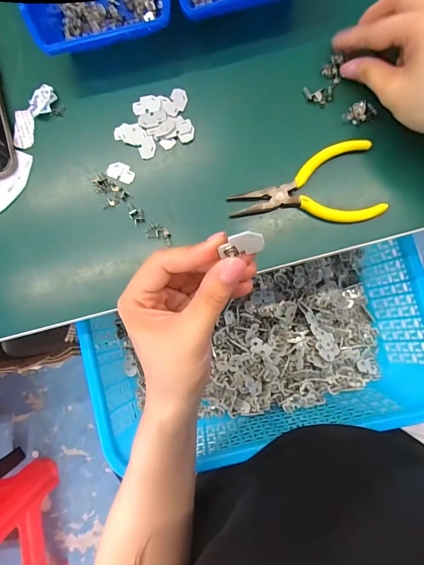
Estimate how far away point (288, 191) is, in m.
0.291
